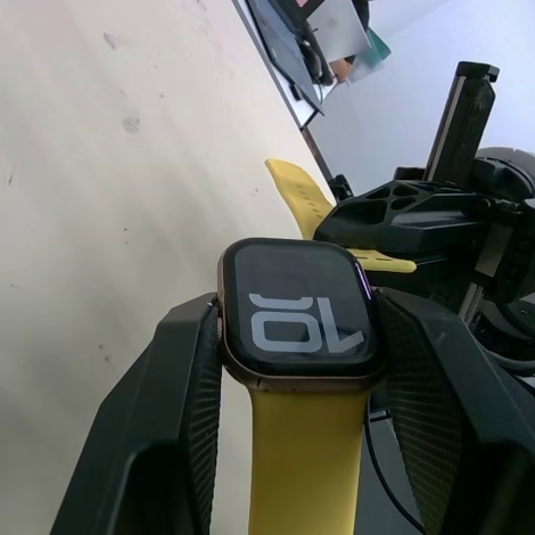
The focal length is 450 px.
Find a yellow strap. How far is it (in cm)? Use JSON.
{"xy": [307, 435], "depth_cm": 8.9}
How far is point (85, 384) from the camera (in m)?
0.15
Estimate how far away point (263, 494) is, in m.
0.09
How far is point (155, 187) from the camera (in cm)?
23.3
